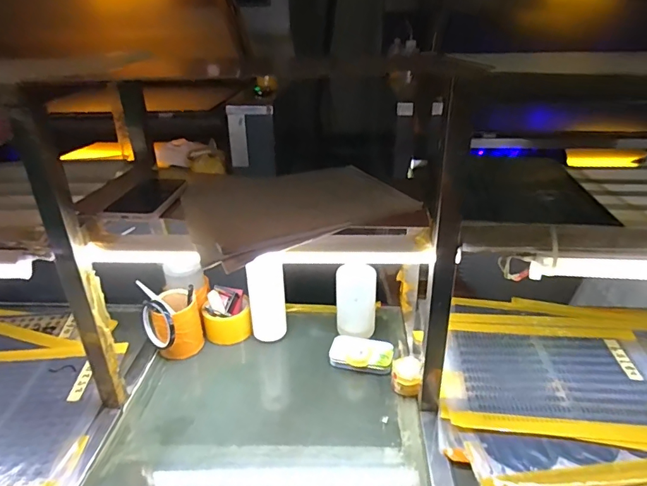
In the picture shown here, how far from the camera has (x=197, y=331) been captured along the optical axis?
0.853 meters

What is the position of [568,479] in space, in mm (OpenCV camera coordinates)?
(336, 324, 622)

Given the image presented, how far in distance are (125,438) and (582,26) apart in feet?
6.896

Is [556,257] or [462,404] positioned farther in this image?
[462,404]

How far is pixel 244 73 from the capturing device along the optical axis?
1750 mm

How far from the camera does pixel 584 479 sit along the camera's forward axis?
2.035 feet

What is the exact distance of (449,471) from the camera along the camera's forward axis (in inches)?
25.00

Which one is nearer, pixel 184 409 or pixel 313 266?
pixel 184 409

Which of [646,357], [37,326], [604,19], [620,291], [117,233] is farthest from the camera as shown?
[604,19]

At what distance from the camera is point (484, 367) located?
0.803 metres

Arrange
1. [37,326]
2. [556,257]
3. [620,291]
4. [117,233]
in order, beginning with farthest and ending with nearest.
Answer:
[620,291] > [37,326] > [117,233] > [556,257]

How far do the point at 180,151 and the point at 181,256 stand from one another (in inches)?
45.98

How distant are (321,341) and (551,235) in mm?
463

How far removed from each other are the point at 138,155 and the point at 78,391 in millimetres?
425

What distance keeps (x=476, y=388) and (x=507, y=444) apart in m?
0.112

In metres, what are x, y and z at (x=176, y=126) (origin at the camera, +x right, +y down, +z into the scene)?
(-0.540, -0.429, 1.667)

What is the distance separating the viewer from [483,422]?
69.0 centimetres

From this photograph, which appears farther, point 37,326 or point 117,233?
point 37,326

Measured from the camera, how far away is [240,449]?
667 mm

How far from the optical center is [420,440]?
68.3 cm

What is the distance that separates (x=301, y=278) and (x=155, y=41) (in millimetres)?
1676

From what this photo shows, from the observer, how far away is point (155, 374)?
810mm

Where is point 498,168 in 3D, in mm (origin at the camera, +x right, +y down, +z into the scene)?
(294, -125, 764)
